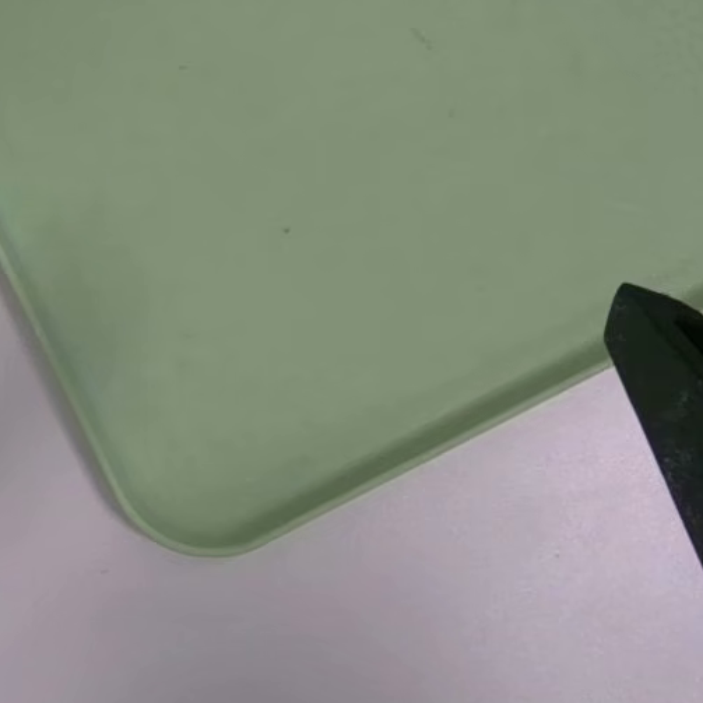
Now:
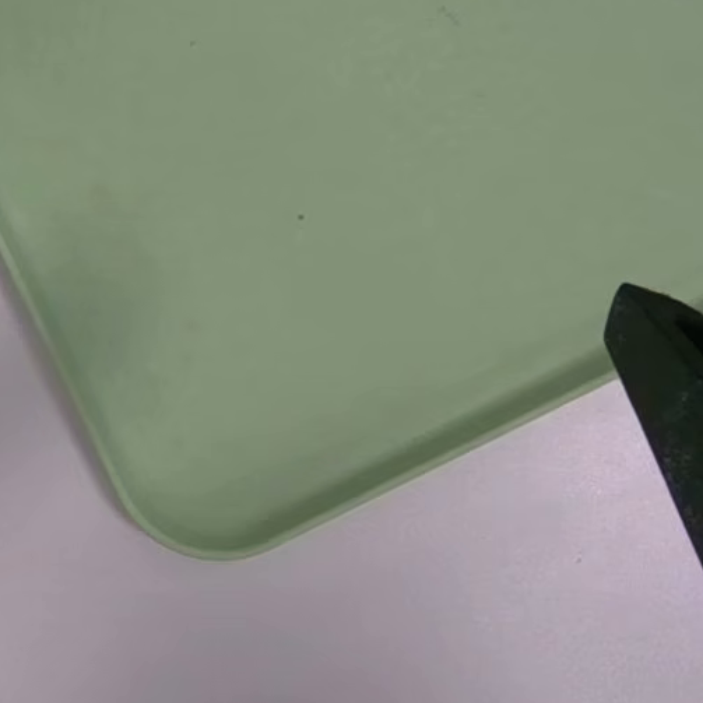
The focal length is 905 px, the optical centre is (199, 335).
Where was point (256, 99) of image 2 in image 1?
[242, 120]
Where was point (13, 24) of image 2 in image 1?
[12, 51]
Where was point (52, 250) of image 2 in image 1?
[49, 263]
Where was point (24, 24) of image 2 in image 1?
[22, 51]
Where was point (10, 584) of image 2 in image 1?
[9, 586]
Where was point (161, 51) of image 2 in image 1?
[152, 75]
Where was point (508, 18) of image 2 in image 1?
[477, 43]
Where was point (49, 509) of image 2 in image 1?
[47, 512]
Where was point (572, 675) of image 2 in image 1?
[554, 668]
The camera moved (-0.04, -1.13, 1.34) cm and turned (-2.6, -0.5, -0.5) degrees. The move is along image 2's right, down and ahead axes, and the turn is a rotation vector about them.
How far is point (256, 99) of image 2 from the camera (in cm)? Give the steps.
In image 1: (242, 120)
Lens distortion: small
Corrected for the turn = (242, 120) rotated by (2.6, 0.5, 0.5) degrees = (253, 76)
Shift in y = 76 − 99 = -23 px
Pixels from centre = 76 − 335 = -259 px
Depth = (focal length × move down − pixels from centre × move ahead) / shift = (905 × (-1.13) − (-259) × 1.34) / (-23) = (-1022.65 − (-347.06)) / (-23) = -675.59 / (-23) = 29.4 cm
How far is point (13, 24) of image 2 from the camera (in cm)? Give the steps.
In image 1: (12, 51)
Lens distortion: small
Corrected for the turn = (12, 51) rotated by (2.6, 0.5, 0.5) degrees = (20, 4)
Shift in y = 4 − 24 = -20 px
Pixels from centre = 4 − 335 = -331 px
Depth = (focal length × move down − pixels from centre × move ahead) / shift = (905 × (-1.13) − (-331) × 1.34) / (-20) = (-1022.65 − (-443.54)) / (-20) = -579.11 / (-20) = 29.0 cm
